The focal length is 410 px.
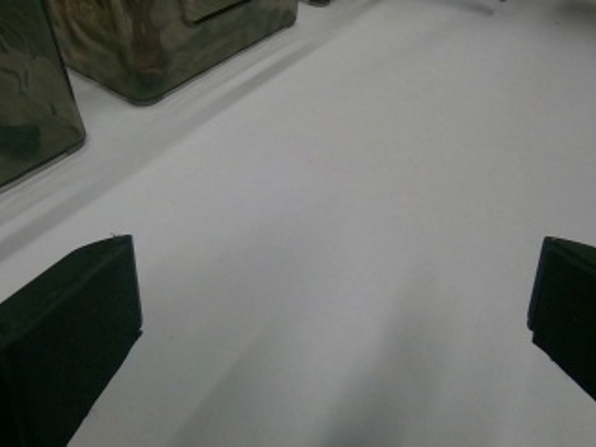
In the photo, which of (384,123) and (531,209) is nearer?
(531,209)

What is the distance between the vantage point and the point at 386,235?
0.17 meters

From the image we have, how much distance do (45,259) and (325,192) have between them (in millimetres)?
116

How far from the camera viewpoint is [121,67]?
0.657 feet

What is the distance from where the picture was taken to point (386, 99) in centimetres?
24.3

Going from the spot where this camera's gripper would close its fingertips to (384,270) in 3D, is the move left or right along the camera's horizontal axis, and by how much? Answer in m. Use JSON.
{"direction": "right", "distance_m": 0.025}

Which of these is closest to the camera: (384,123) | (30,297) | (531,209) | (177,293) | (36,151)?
(30,297)

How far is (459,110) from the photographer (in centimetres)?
24.5

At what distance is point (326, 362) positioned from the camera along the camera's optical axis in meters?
0.14

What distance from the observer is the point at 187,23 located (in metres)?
0.21

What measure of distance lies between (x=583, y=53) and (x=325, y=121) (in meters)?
0.24

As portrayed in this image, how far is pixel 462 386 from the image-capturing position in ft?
0.45

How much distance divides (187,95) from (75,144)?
6.6 cm

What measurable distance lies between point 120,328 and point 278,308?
7.8cm

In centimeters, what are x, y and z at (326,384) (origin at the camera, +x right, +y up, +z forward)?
(0.9, -5.2, 13.1)

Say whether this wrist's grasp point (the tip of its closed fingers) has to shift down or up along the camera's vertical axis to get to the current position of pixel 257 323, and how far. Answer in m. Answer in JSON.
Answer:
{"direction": "down", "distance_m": 0.028}

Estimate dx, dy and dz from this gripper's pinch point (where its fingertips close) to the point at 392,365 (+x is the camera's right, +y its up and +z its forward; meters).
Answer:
(0.022, -0.041, 0.024)

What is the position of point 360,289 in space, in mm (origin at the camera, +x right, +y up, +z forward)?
(24, -25, 156)

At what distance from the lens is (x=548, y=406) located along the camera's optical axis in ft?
0.44

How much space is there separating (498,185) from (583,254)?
0.458 feet

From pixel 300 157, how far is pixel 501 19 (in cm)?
26.4

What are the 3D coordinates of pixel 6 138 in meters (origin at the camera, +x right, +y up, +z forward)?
(-0.115, 0.033, 0.158)

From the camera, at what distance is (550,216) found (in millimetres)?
193

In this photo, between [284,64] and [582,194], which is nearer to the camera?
[582,194]

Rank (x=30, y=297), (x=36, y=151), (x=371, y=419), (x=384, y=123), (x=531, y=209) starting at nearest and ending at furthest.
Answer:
(x=30, y=297) < (x=371, y=419) < (x=36, y=151) < (x=531, y=209) < (x=384, y=123)

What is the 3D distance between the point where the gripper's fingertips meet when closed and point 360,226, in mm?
66
